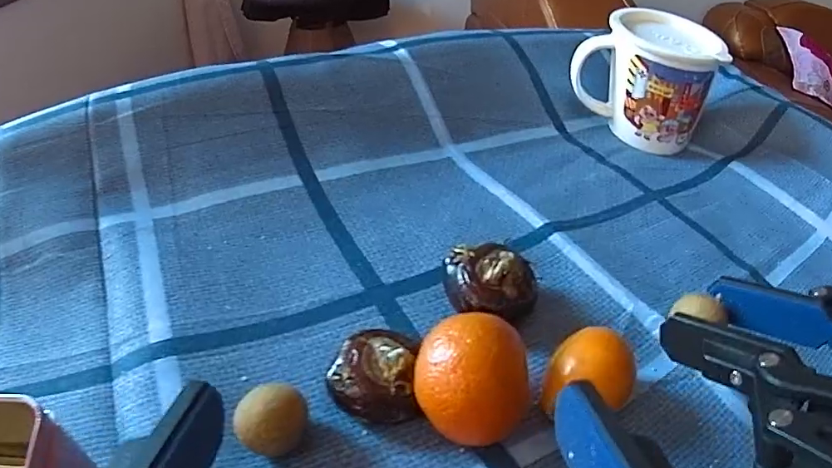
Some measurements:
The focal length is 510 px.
the small tan fruit located at (270,416) span across	0.025 m.
depth at the small tan fruit located at (270,416)	0.167 m.
